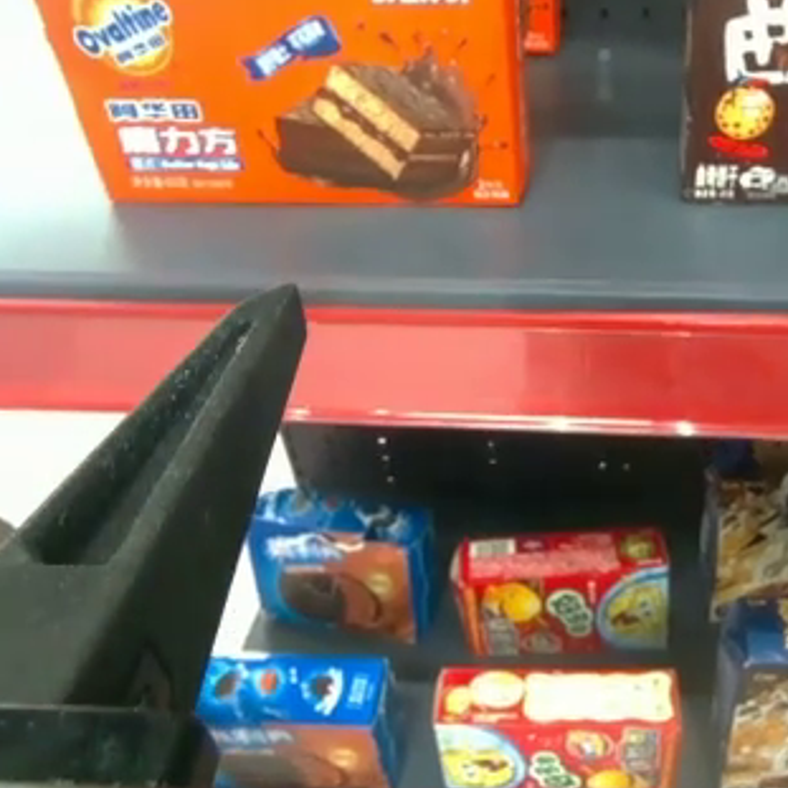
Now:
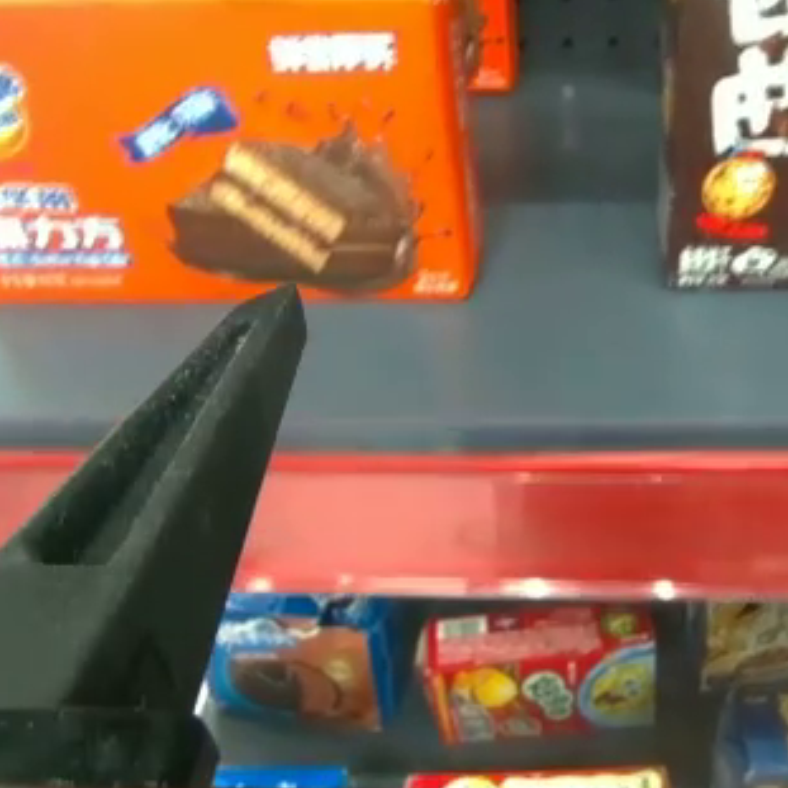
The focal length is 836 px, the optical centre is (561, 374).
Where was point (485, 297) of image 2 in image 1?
[532, 206]
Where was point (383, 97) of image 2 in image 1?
[459, 27]
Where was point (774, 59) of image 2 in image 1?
[774, 3]
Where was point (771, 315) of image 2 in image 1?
[773, 224]
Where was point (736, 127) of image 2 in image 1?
[743, 60]
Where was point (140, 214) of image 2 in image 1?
[253, 125]
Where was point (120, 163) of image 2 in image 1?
[242, 80]
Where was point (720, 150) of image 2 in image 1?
[731, 79]
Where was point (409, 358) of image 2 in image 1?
[470, 245]
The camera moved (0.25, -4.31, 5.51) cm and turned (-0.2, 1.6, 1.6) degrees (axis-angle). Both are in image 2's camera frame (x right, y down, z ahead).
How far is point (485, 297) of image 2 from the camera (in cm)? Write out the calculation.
In image 1: (532, 206)
Lens distortion: small
Corrected for the turn = (532, 206) rotated by (0.2, -1.6, -1.6) degrees = (504, 204)
Disparity in y = 204 - 297 = -93 px
Pixels from centre = 204 - 374 = -170 px
Depth = (focal length * move down - pixels from centre * move ahead) / disparity = (836 * (-4.31) - (-170) * 5.51) / (-93) = (-3603.16 - (-936.7)) / (-93) = -2666.46 / (-93) = 28.7 cm
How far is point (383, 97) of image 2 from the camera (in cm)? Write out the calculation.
In image 1: (459, 27)
Lens distortion: small
Corrected for the turn = (459, 27) rotated by (0.2, -1.6, -1.6) degrees = (425, 26)
Disparity in y = 26 - 97 = -71 px
Pixels from centre = 26 - 374 = -348 px
Depth = (focal length * move down - pixels from centre * move ahead) / disparity = (836 * (-4.31) - (-348) * 5.51) / (-71) = (-3603.16 - (-1917.48)) / (-71) = -1685.68 / (-71) = 23.7 cm
